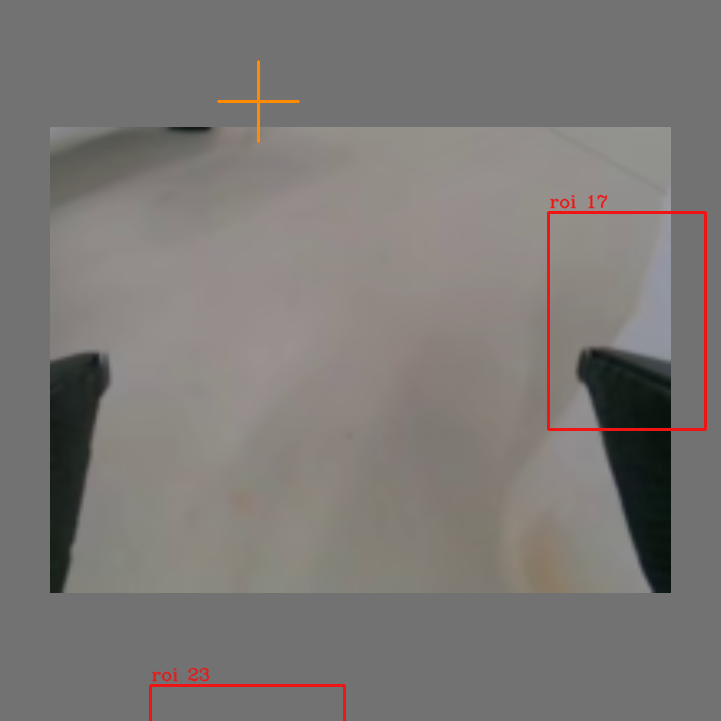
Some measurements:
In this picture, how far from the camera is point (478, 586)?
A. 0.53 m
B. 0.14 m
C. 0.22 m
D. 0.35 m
C
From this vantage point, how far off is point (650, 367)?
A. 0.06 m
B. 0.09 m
B
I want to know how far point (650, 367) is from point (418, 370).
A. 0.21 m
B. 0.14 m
A
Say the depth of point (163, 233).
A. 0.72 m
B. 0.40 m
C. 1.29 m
B
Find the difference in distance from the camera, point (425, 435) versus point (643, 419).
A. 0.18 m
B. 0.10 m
A
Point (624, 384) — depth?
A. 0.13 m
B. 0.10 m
B
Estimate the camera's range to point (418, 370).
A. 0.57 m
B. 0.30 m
B
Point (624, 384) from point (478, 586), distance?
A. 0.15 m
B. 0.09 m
A
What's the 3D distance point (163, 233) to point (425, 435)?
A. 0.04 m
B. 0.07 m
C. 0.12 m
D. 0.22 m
D
